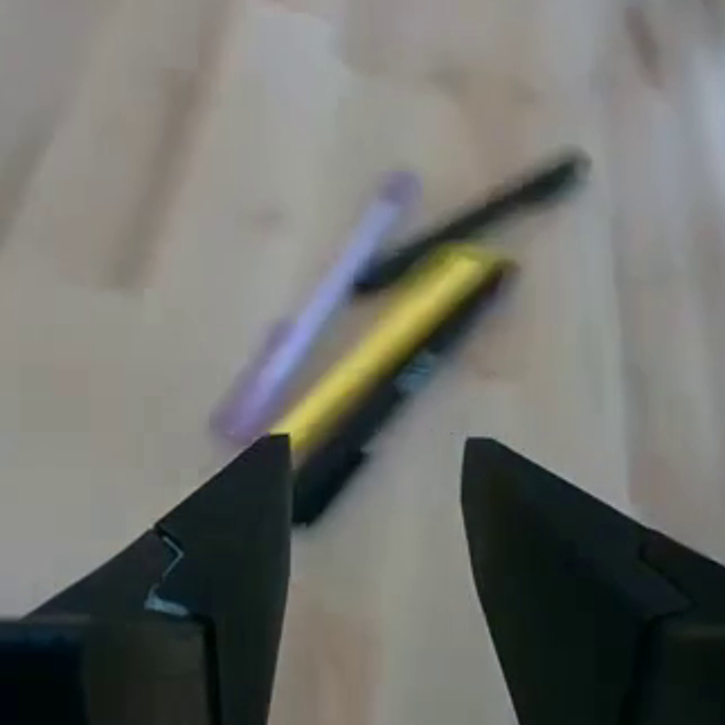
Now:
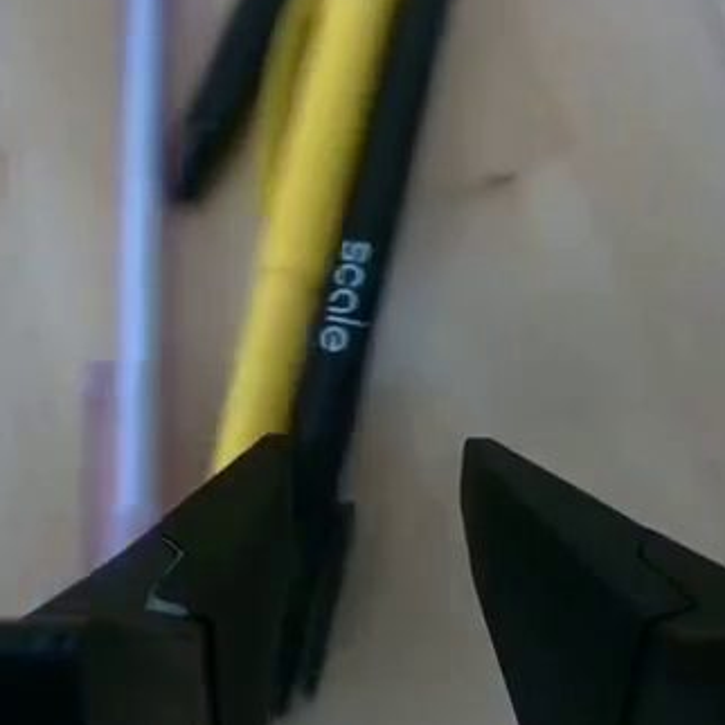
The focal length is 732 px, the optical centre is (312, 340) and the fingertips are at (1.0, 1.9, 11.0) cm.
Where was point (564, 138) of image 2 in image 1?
[522, 372]
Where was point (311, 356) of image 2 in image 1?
[387, 378]
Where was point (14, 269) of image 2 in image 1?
[263, 264]
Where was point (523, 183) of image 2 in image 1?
[498, 380]
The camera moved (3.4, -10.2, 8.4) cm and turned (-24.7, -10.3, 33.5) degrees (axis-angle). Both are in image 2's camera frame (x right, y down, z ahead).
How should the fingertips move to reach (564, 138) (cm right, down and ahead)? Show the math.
Match in image 1: (522, 372)
Lens distortion: small
Corrected for the turn = (522, 372) rotated by (24.7, 10.3, -33.5) degrees = (580, -147)
Shift in y = -147 - 138 = -285 px
Pixels from centre = -147 - 340 = -487 px
Depth = (focal length · move down - pixels from centre · move ahead) / shift = (732 · (-10.2) - (-487) · 8.4) / (-285) = (-7466.4 - (-4090.8)) / (-285) = -3375.6 / (-285) = 11.8 cm
Right of the camera = (x - centre x) · depth / focal length = (564 - 312) · 11.8 / 732 = 4.1 cm
Down from the camera = (y - centre y) · depth / focal length = (138 - 340) · 11.8 / 732 = -3.3 cm
From the fingertips = (right, down, depth) - fingertips = (4.1, -3.3, 11.8) - (1.0, 1.9, 11.0) = (3.1, -5.2, 0.8) cm
Between the fingers? no
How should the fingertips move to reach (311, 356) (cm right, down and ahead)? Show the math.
Match in image 1: (387, 378)
Lens distortion: small
Corrected for the turn = (387, 378) rotated by (24.7, 10.3, -33.5) degrees = (442, -36)
Shift in y = -36 - 356 = -392 px
Pixels from centre = -36 - 340 = -376 px
Depth = (focal length · move down - pixels from centre · move ahead) / shift = (732 · (-10.2) - (-376) · 8.4) / (-392) = (-7466.4 - (-3158.4)) / (-392) = -4308 / (-392) = 11.0 cm
Right of the camera = (x - centre x) · depth / focal length = (311 - 312) · 11.0 / 732 = 0.0 cm
Down from the camera = (y - centre y) · depth / focal length = (356 - 340) · 11.0 / 732 = 0.2 cm
From the fingertips = (right, down, depth) - fingertips = (0.0, 0.2, 11.0) - (1.0, 1.9, 11.0) = (-1.0, -1.7, 0.0) cm
Between the fingers? maybe
